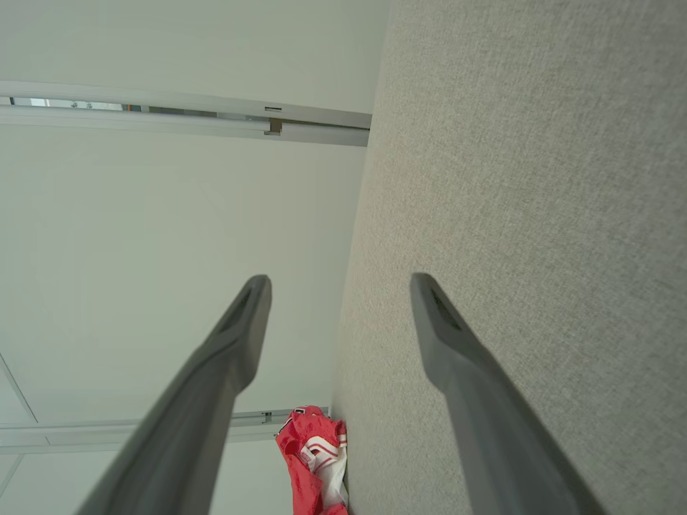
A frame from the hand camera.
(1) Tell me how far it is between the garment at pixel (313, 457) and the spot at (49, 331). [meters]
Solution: 0.878 meters
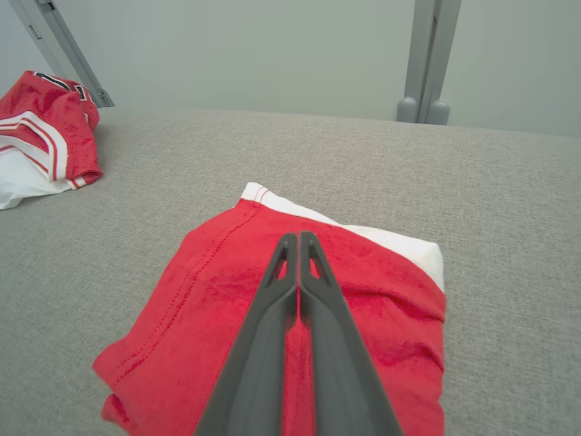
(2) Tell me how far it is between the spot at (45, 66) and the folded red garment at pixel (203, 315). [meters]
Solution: 0.995 meters
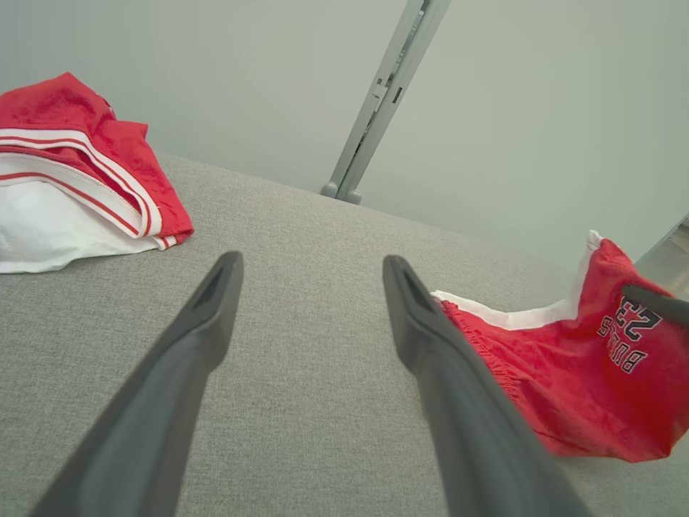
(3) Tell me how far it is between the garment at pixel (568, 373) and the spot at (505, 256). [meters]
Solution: 0.290 meters
